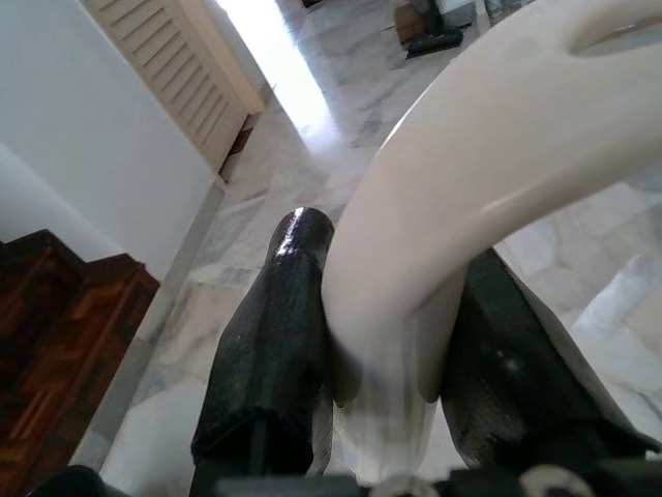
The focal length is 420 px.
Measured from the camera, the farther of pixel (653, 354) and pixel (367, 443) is pixel (653, 354).
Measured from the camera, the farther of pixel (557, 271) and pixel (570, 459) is pixel (557, 271).
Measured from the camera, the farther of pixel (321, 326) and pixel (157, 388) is pixel (157, 388).
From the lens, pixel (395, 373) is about 0.06 m away.
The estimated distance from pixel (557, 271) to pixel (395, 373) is 0.92 m.
